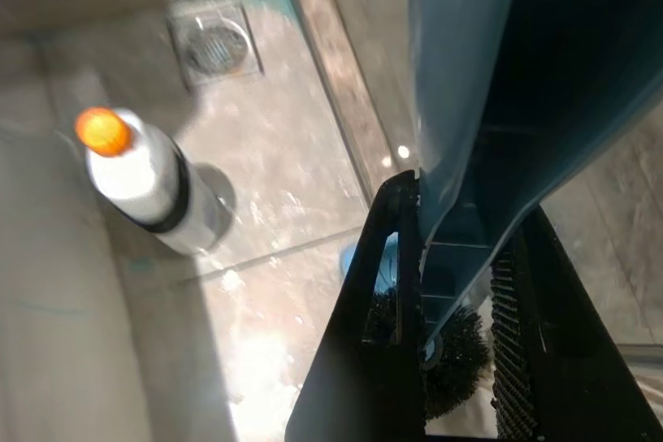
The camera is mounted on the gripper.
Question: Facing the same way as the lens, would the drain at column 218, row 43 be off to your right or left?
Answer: Left.

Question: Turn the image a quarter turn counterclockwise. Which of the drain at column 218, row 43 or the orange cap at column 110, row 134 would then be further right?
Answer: The orange cap.

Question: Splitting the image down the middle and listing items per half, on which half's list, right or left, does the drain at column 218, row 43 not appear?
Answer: Right.

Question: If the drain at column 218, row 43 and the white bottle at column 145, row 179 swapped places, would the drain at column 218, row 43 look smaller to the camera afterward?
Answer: No.

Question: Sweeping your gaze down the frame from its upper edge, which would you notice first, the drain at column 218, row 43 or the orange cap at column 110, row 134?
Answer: The drain.

